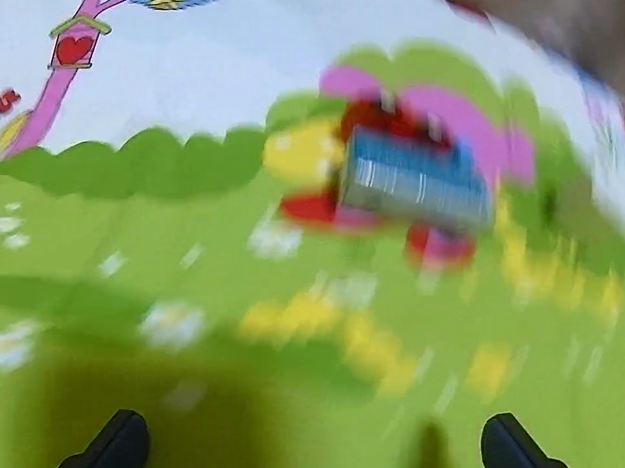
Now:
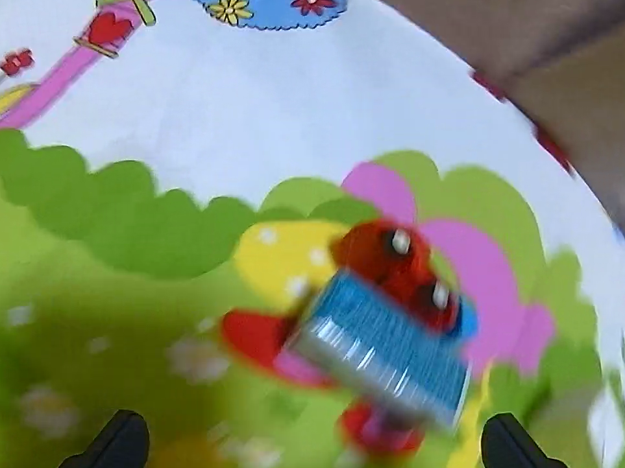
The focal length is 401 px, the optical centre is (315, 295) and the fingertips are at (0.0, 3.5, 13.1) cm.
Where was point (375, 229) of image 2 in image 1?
[361, 106]
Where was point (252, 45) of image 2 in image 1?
[198, 17]
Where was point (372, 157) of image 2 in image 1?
[332, 60]
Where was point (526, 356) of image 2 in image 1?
[521, 172]
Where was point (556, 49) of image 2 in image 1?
out of view
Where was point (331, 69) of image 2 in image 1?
[270, 11]
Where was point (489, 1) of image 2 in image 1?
out of view
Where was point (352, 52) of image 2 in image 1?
out of view
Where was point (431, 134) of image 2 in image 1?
[369, 29]
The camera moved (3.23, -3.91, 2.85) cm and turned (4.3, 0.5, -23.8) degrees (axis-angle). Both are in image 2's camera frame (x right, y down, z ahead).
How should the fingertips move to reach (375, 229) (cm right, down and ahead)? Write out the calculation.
Same point in image 1: (361, 106)
Lens distortion: too large to triangulate
Estimated depth ~ 16.8 cm
Right of the camera = (x - centre x) * depth / focal length = (375 - 315) * 16.8 / 401 = 2.5 cm
Down from the camera = (y - centre y) * depth / focal length = (229 - 295) * 16.8 / 401 = -2.8 cm
From the fingertips = (right, down, depth) - fingertips = (2.5, -2.8, 16.8) - (0.0, 3.5, 13.1) = (2.5, -6.3, 3.7) cm
Would closing now pinch that exact spot? no
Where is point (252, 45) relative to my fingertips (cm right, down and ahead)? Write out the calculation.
Same point in image 1: (198, 17)
Lens distortion: too large to triangulate
Estimated depth ~ 17.6 cm
Right of the camera ~ -3.2 cm
Down from the camera ~ -13.0 cm
From the fingertips = (right, down, depth) - fingertips = (-3.2, -13.0, 17.6) - (0.0, 3.5, 13.1) = (-3.2, -16.5, 4.5) cm
Would closing now pinch that exact spot? no
